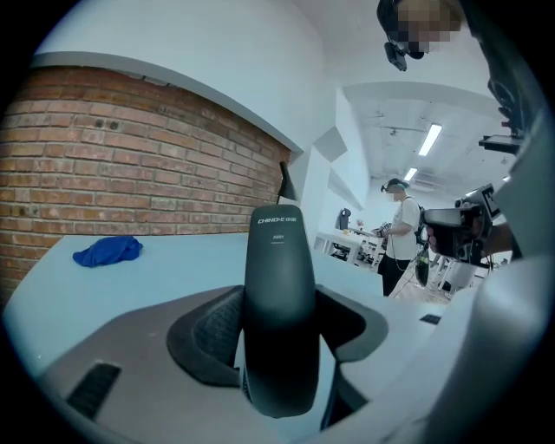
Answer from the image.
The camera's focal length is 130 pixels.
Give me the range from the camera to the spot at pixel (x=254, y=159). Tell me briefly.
The spot at pixel (x=254, y=159) lies at roughly 0.777 m from the camera.

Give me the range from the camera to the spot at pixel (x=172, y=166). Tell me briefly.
The spot at pixel (x=172, y=166) lies at roughly 0.460 m from the camera.

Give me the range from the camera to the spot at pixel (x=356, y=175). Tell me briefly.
The spot at pixel (x=356, y=175) lies at roughly 2.450 m from the camera.

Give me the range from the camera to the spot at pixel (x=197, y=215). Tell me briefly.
The spot at pixel (x=197, y=215) lies at roughly 0.605 m from the camera.

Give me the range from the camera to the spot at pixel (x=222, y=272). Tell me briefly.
The spot at pixel (x=222, y=272) lies at roughly 0.383 m from the camera.

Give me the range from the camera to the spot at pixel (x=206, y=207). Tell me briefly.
The spot at pixel (x=206, y=207) lies at roughly 0.634 m from the camera.

